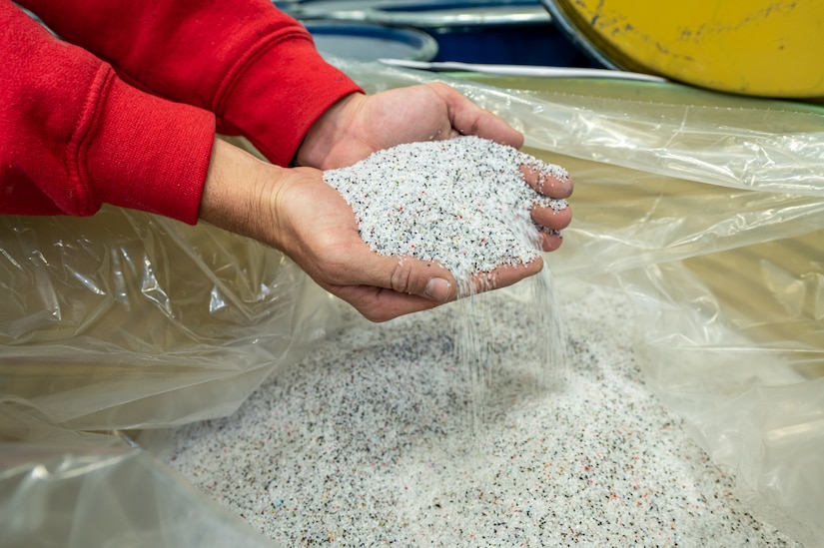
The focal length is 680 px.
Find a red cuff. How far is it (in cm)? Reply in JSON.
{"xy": [143, 151], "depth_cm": 36.3}
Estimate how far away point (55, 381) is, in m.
0.42
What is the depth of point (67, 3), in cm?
43.3
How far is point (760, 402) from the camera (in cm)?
42.3
